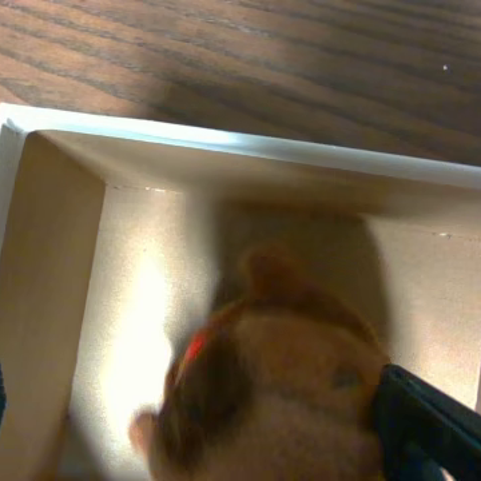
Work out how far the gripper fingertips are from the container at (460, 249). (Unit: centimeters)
16.4 cm
